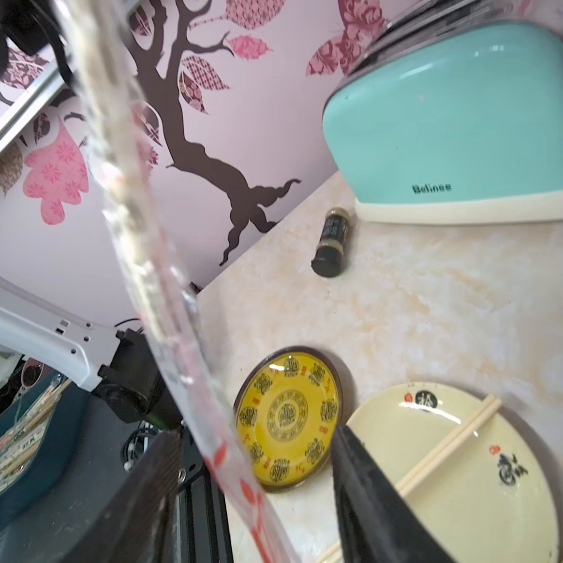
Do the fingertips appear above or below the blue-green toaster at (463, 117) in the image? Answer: below
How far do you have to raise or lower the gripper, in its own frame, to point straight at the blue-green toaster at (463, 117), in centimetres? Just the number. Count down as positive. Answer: -6.5
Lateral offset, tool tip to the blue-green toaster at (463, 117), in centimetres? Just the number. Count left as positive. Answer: -19.3
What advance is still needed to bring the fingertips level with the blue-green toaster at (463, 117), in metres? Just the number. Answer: 0.264
